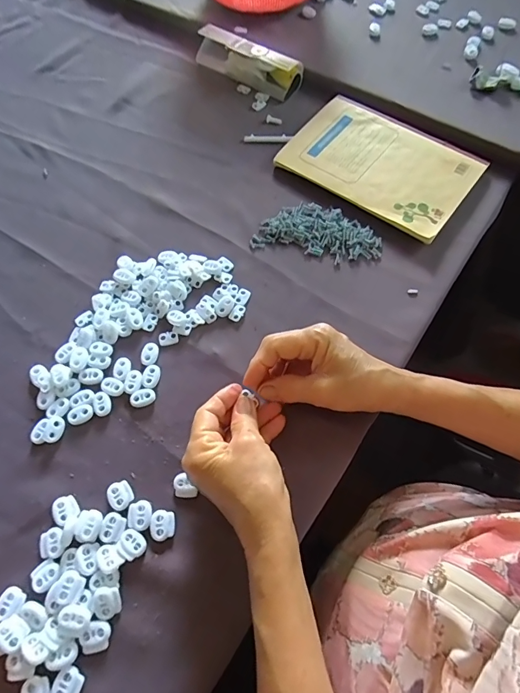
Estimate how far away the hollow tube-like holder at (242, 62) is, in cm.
55.0
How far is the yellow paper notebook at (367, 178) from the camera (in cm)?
48.0
